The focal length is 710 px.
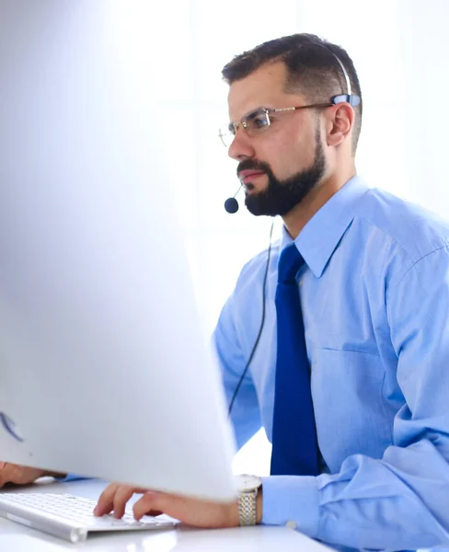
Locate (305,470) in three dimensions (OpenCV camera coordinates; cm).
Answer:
(14, 34, 124)

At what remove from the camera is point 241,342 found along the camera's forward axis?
159 cm

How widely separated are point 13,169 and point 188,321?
0.56 feet

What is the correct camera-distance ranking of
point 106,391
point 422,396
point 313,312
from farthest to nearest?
point 313,312 → point 422,396 → point 106,391

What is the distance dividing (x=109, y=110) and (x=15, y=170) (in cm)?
10

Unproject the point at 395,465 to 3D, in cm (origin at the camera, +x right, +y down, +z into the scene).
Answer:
(24, 26, 98)

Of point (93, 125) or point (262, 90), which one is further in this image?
point (262, 90)

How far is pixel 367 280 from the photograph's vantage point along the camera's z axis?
124cm

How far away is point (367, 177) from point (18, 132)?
2.17 m

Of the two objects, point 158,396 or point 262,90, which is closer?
point 158,396

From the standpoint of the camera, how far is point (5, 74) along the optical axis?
0.49m

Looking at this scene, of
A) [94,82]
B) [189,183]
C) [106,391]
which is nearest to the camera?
[94,82]

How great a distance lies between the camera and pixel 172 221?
1.52 ft

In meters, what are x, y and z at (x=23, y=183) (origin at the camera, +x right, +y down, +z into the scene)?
(-0.15, -0.07, 0.52)

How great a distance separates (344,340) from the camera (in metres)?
1.25

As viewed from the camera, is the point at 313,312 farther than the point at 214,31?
No

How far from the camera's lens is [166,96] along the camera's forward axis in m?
2.60

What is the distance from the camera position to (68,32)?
1.53ft

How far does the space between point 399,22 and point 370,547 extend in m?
2.14

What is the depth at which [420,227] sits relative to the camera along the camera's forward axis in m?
1.23

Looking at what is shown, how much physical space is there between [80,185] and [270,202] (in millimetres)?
1038

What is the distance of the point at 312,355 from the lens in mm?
1300

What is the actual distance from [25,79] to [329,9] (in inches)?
92.1
